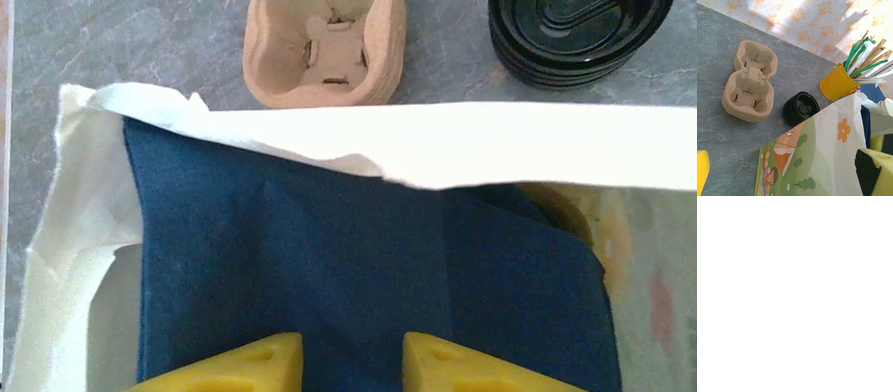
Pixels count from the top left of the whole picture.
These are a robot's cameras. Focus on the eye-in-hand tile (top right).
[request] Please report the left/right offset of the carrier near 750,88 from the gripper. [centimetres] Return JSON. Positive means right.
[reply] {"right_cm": -7.3}
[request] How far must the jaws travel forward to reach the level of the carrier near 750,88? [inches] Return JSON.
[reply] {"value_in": 11.1}
